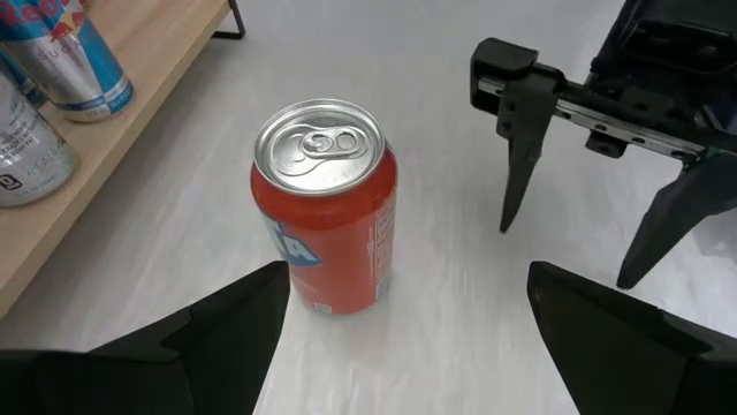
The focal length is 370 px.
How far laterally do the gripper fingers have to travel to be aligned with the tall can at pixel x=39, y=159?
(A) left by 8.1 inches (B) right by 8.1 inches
A
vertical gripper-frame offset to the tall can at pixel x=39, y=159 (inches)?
Up by 0.4 inches
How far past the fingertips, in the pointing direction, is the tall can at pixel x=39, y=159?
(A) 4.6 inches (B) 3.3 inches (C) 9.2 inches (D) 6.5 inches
A
